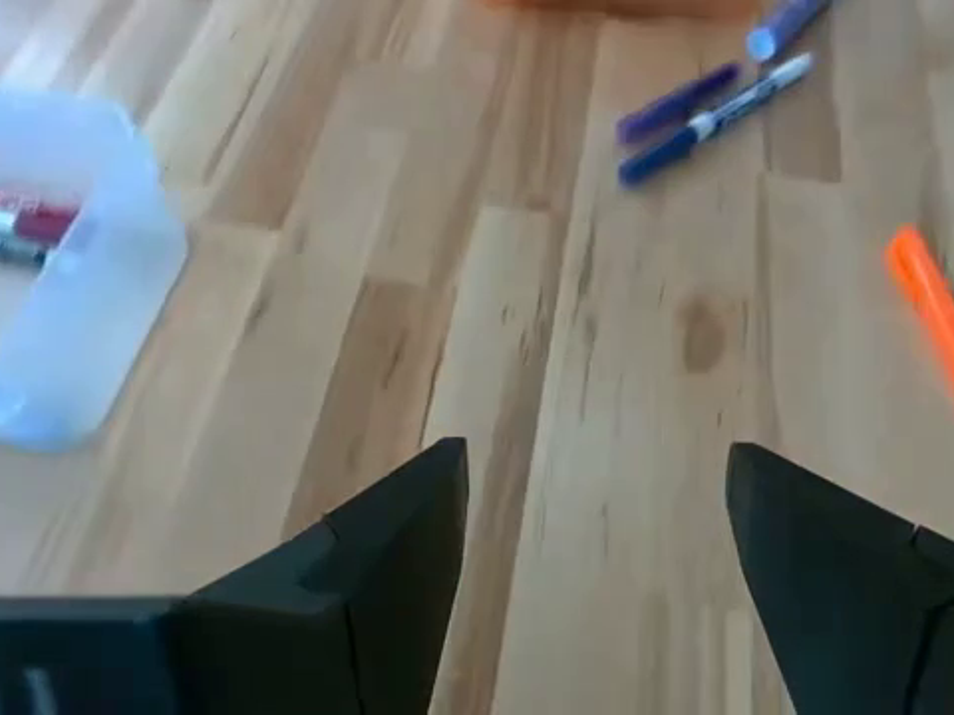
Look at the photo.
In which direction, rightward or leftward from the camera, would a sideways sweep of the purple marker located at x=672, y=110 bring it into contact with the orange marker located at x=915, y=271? Rightward
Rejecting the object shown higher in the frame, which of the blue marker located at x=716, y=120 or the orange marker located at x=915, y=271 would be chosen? The orange marker
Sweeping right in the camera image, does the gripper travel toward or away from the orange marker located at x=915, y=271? Toward
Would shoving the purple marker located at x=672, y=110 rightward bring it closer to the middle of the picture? No
